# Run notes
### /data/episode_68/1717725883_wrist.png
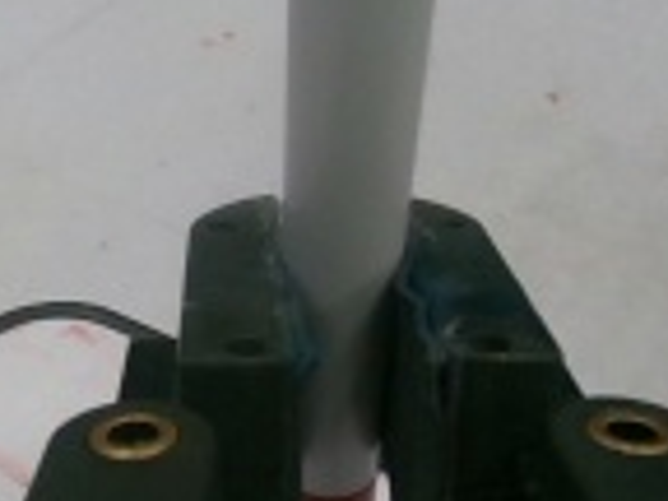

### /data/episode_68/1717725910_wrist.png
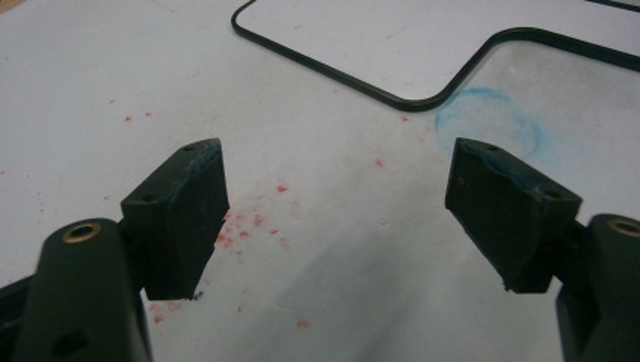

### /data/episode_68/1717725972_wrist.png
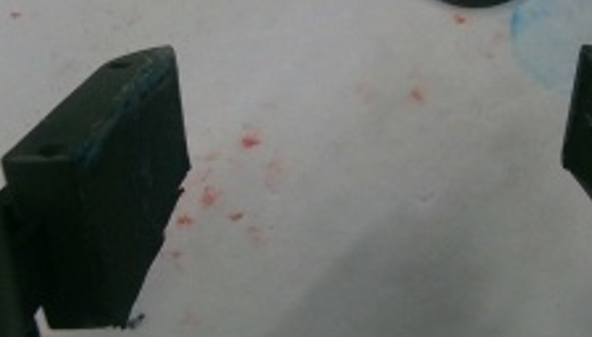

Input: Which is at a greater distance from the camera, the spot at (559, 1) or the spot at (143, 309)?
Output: the spot at (559, 1)
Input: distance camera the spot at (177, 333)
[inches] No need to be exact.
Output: about 5 in
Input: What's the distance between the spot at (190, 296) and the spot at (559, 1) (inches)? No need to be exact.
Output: about 5 in
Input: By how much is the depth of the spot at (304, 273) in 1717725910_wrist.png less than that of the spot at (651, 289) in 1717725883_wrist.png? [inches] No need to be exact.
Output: 3 in
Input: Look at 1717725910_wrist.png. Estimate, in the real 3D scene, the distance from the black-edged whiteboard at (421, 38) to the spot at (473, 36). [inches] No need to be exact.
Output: about 1 in
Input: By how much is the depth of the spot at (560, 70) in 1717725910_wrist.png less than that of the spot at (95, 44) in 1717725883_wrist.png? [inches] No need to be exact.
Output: 3 in
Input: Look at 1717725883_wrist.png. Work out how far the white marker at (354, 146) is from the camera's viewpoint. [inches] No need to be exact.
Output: about 3 in
